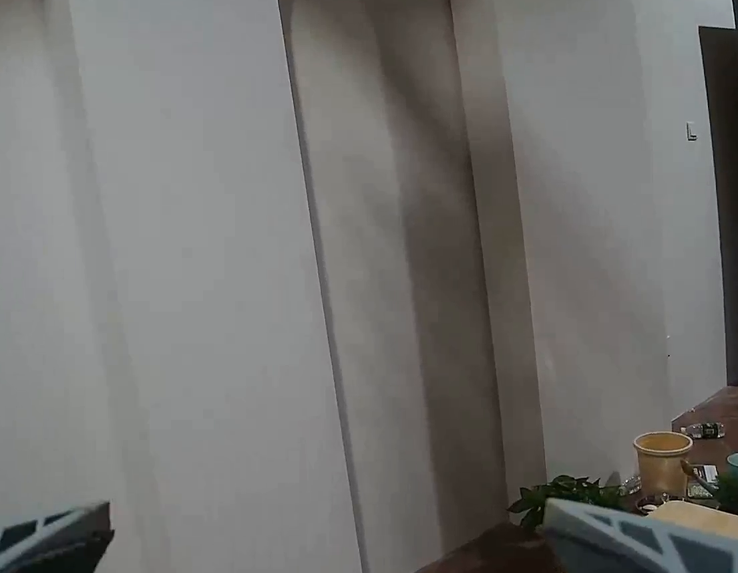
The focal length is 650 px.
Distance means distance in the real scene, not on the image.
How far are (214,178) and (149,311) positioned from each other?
0.331 m

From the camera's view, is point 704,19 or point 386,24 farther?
point 704,19

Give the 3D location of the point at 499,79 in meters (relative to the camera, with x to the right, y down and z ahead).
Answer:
(0.417, -0.657, 2.074)

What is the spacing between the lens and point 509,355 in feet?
7.239

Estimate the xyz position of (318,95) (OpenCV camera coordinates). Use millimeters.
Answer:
(-141, -545, 1856)

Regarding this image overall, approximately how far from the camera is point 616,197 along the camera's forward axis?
2.434m

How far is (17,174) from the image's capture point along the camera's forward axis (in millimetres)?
1358

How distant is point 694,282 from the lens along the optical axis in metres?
3.383

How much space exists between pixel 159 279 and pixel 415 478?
1.131 m

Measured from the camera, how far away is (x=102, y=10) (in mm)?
1291

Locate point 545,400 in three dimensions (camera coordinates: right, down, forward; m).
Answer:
(0.595, 0.378, 2.160)

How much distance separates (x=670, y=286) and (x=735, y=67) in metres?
1.566

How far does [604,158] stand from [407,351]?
1.059 meters

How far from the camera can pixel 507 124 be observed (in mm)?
2075

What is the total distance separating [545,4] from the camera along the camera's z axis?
2.205 m

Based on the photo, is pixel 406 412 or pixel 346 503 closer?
pixel 346 503

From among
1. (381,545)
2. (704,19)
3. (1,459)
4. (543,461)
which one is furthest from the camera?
(704,19)

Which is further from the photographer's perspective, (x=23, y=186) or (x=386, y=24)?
(x=386, y=24)

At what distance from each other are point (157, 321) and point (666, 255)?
2.669 m

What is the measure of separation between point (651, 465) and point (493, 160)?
1209 millimetres

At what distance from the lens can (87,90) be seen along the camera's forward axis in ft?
4.184

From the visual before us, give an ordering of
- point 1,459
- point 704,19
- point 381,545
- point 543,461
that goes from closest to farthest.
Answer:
point 1,459 → point 381,545 → point 543,461 → point 704,19

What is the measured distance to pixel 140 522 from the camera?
4.831 feet
